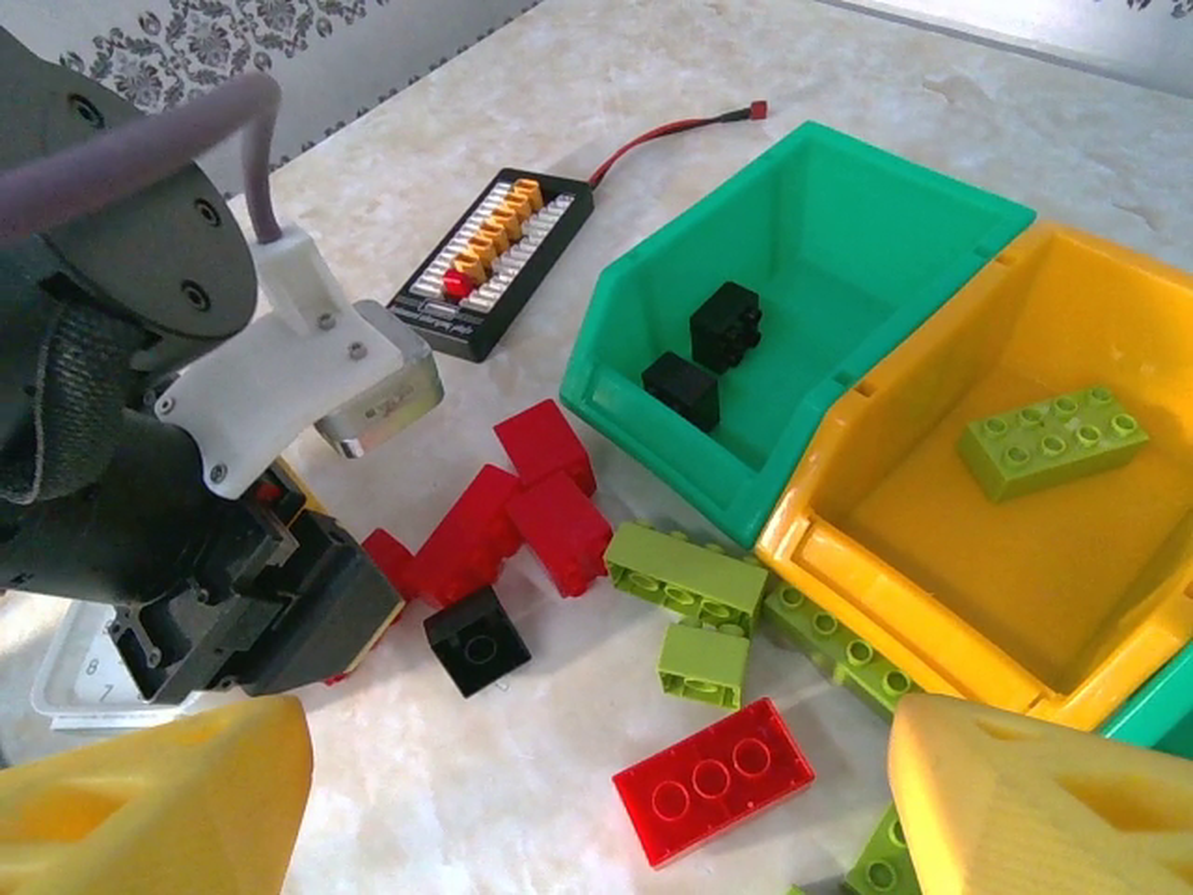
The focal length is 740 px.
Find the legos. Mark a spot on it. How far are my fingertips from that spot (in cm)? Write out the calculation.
Where the fingertips would meet: pixel (601, 732), depth ≈ 9.3 cm
Legos: pixel (718, 780), depth ≈ 25.7 cm
Ahead = object depth - fingertip depth = 25.7 - 9.3 = 16.4 cm
Right of the fingertips ≈ 4.2 cm
Down from the fingertips ≈ 7.9 cm
Total distance = sqrt(ahead^2 + right^2 + down^2) = sqrt(16.4^2 + 4.2^2 + 7.9^2) = 18.7 cm
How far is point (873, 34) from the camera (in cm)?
53.7
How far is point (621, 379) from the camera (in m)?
0.334
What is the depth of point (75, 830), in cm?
7.1
